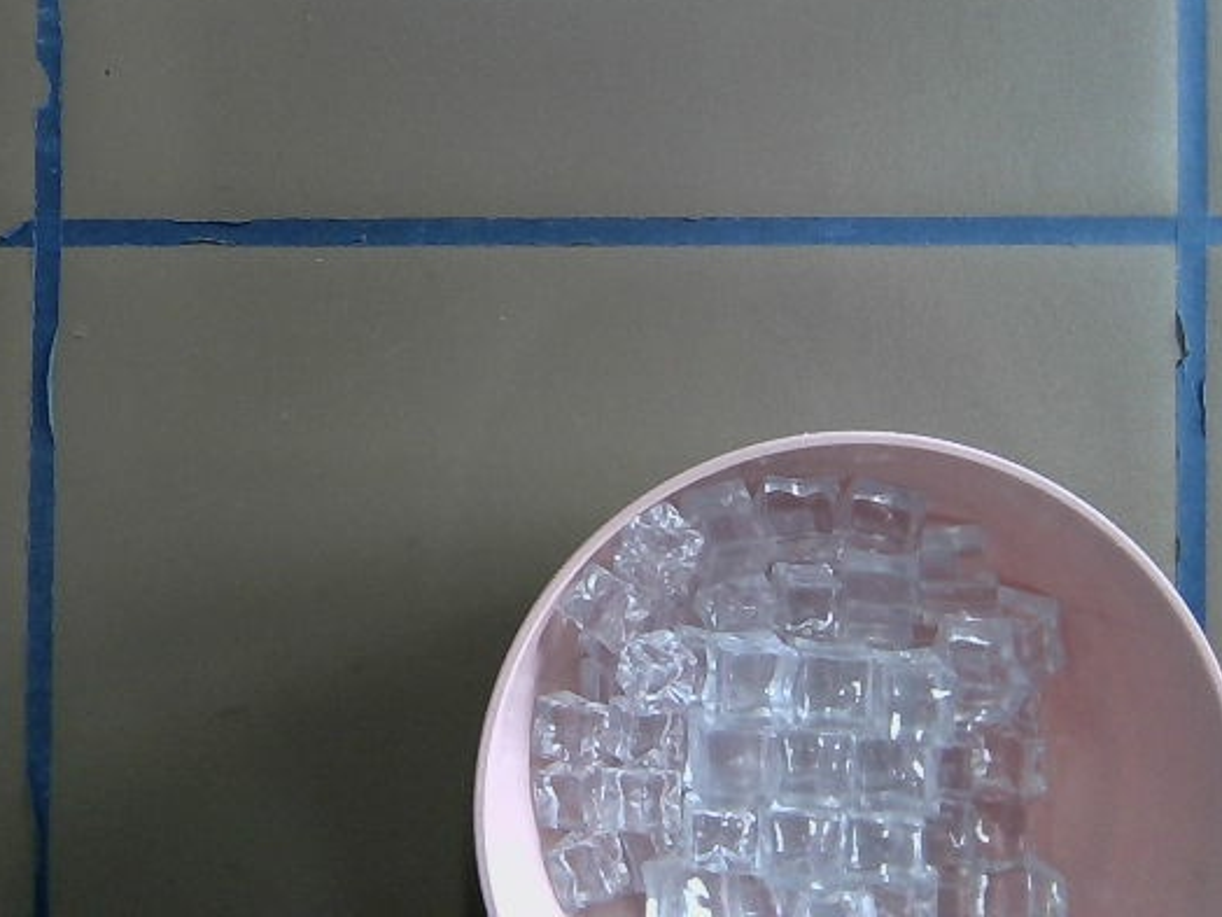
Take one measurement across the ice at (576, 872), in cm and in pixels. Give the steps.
Actual size ≈ 2.3 cm
Endpoints: (550, 881), (623, 856)
Apparent size = √((623 − 550)² + (881 − 856)²) = 77 px
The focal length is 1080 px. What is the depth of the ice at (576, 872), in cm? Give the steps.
Distance from the camera = focal length × actual size ÷ apparent size = 1080 × 2.3 ÷ 77 = 32.3 cm
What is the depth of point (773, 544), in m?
0.330
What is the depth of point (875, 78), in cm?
37.7
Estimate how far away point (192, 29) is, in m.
0.388
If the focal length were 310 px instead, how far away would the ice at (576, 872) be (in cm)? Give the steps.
Distance from the camera = focal length × actual size ÷ apparent size = 310 × 2.3 ÷ 77 = 9.3 cm
